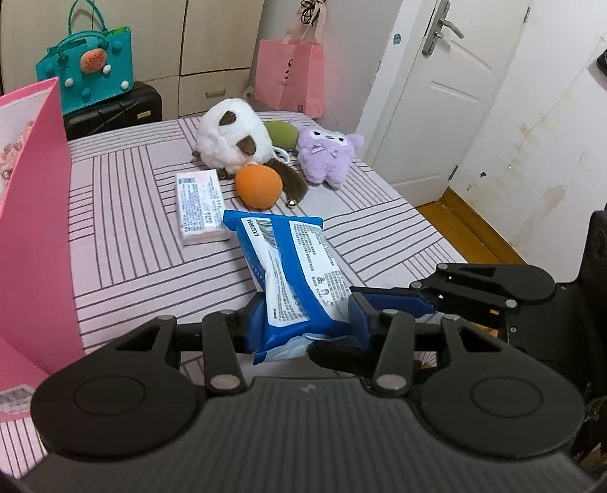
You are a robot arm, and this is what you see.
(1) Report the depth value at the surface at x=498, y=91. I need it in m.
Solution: It's about 1.125 metres away.
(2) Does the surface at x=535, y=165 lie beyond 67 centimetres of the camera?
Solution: yes
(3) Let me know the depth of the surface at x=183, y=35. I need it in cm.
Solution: Around 79.2 centimetres.
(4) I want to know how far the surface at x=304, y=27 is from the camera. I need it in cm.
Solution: The depth is 78.5 centimetres.
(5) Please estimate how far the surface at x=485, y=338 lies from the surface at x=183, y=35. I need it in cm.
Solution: About 117.5 centimetres.
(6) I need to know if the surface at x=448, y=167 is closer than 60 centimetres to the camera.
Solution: no
